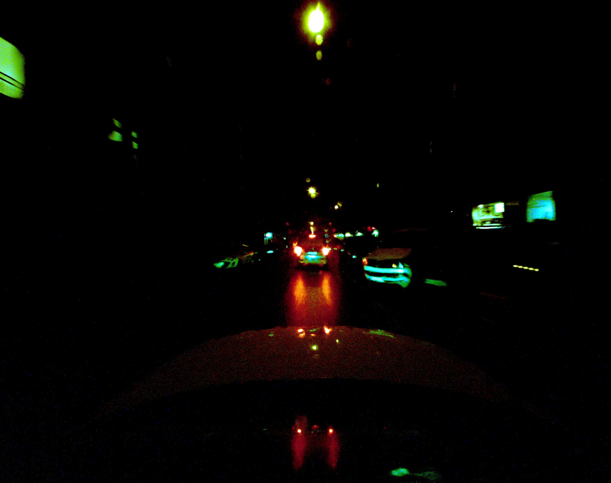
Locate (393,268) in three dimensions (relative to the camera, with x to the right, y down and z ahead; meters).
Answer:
(2.43, 0.82, 6.64)

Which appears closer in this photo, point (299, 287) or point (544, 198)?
point (299, 287)

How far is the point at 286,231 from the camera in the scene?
7243cm

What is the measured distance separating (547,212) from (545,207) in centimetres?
33

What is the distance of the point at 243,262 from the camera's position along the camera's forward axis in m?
13.2

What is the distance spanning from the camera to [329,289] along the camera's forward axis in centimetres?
732

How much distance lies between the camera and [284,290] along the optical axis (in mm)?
7491

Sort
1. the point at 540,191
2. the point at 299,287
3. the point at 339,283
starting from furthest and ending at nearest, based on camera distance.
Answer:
the point at 540,191 → the point at 339,283 → the point at 299,287

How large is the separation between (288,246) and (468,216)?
1103 inches

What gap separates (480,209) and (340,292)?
15.8 meters

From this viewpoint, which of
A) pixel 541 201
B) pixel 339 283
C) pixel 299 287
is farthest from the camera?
pixel 541 201

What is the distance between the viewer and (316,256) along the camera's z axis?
1309cm

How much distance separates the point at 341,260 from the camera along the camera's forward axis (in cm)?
1772

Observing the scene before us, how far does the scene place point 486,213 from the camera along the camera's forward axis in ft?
55.2

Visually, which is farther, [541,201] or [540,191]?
[541,201]

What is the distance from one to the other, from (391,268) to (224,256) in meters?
8.62

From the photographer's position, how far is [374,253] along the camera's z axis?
24.7 ft

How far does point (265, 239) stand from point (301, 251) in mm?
25921

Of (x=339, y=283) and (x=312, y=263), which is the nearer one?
(x=339, y=283)

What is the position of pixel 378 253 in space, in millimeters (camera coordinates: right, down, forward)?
(2216, 435, 7356)

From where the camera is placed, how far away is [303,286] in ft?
26.1

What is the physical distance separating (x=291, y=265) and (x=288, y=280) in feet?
18.7

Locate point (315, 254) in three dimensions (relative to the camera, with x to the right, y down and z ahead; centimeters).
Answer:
(31, 83, 1310)
